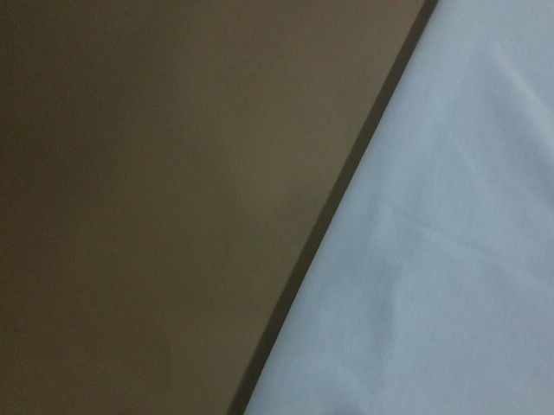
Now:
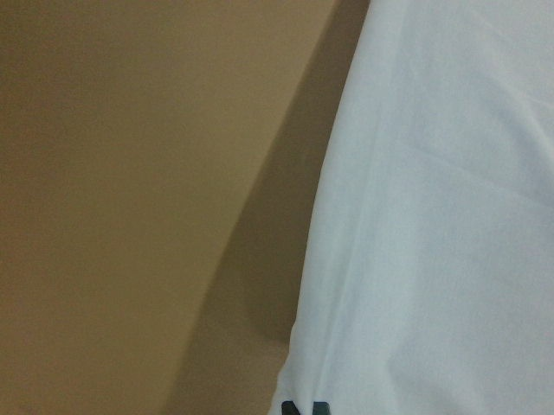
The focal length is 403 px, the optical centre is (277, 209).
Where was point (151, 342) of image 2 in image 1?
out of view
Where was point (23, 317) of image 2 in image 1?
out of view
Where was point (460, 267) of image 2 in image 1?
out of view
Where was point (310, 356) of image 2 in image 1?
out of view
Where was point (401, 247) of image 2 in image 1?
out of view
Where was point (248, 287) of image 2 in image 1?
out of view
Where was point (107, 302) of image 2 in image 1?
out of view
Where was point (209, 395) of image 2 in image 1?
out of view
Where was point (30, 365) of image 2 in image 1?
out of view
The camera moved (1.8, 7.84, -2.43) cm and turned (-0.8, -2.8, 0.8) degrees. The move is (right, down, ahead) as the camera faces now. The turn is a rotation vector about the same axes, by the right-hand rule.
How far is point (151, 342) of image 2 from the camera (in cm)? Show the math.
Same point in image 1: out of view, so can't triangulate
Estimated depth ≈ 20.1 cm
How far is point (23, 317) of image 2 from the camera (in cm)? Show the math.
Same point in image 1: out of view, so can't triangulate
Estimated depth ≈ 19.5 cm
